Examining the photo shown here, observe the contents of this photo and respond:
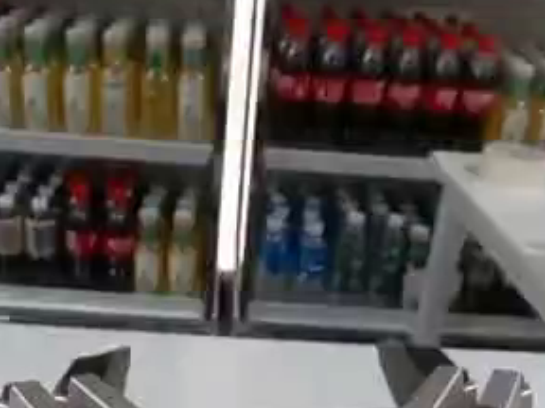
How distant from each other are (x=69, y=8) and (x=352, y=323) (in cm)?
95.1

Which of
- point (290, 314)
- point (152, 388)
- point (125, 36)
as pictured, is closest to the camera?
point (152, 388)

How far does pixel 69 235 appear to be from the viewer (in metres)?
1.240

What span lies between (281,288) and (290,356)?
0.818 metres

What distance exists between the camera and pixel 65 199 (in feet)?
4.235

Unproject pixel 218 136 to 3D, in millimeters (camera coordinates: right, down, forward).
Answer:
(-98, -119, 1121)

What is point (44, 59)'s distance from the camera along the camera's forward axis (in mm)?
1158

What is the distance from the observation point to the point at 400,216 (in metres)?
1.286

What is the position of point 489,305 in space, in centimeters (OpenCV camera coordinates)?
(45.8, 21.5, 134.2)

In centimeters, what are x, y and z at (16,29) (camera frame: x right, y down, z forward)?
(-48.6, -33.0, 117.1)

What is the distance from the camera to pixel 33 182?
4.386ft

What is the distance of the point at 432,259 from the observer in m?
1.122

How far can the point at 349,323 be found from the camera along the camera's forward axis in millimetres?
1285

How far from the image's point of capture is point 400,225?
4.200 ft

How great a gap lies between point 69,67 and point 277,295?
606mm

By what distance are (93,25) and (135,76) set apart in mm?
127

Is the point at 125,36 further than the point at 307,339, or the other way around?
the point at 307,339

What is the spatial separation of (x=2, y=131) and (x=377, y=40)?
0.722m

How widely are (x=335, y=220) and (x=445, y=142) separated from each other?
0.877 feet

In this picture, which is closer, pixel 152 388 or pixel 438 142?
pixel 152 388

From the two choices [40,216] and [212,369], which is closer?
[212,369]

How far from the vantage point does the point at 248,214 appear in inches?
45.55

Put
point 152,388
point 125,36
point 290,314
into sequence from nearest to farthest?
point 152,388, point 125,36, point 290,314
